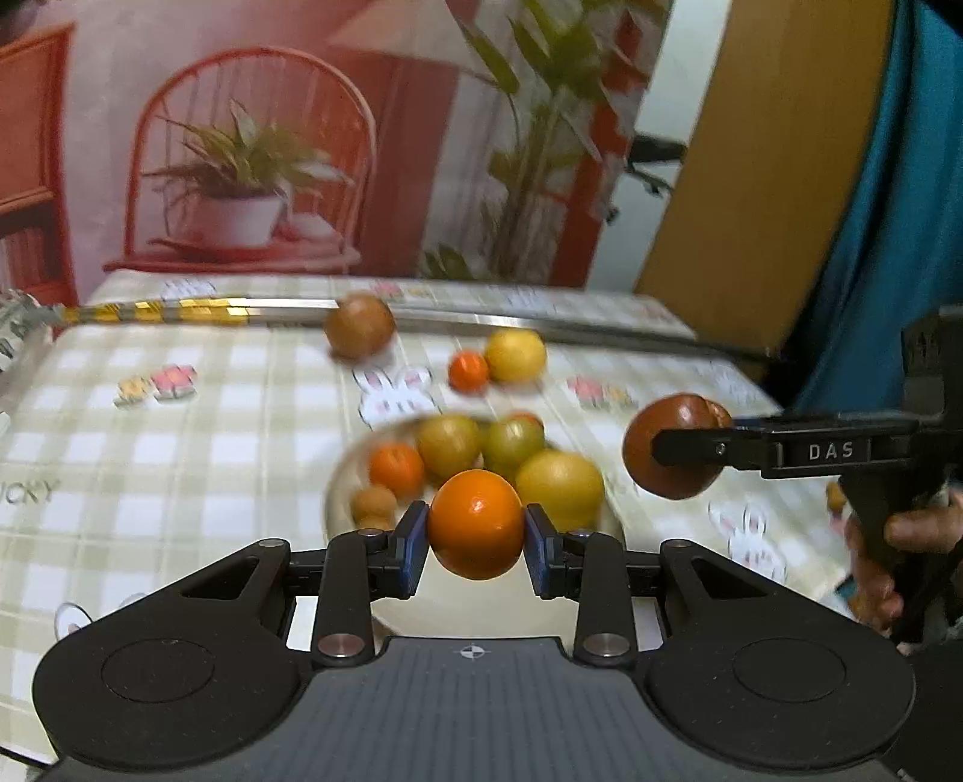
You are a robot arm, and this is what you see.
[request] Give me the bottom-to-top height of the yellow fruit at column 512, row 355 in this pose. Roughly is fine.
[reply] Approximately 2 inches.
